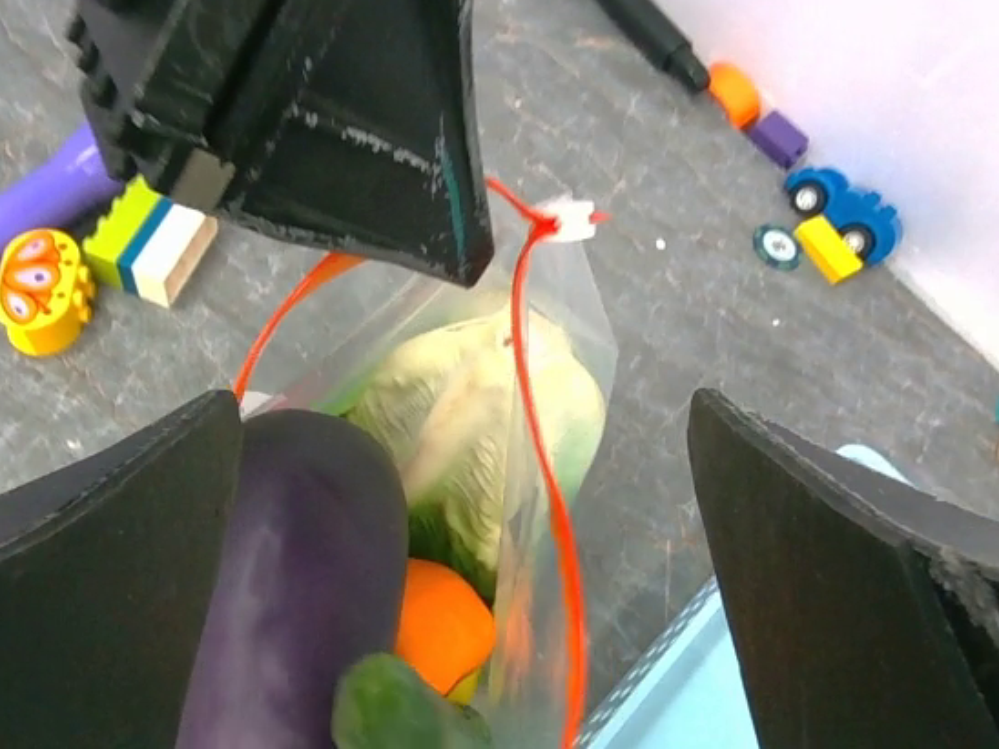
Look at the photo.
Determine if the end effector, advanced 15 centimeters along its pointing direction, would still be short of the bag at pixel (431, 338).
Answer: Nope
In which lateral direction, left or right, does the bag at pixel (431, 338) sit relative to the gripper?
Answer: Left
